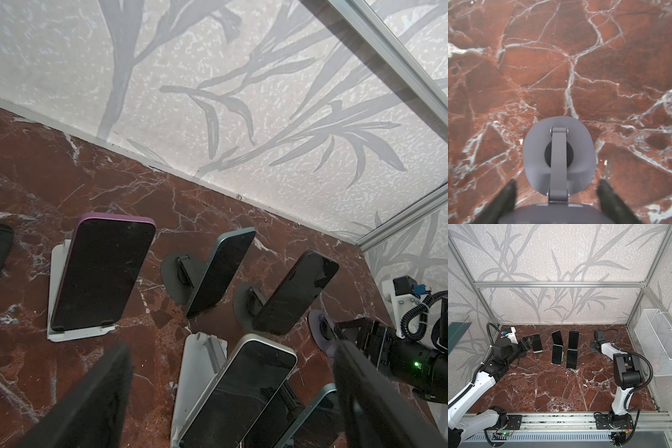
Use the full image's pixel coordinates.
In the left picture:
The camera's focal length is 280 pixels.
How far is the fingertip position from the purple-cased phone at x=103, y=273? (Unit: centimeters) Around 22.3 centimeters.
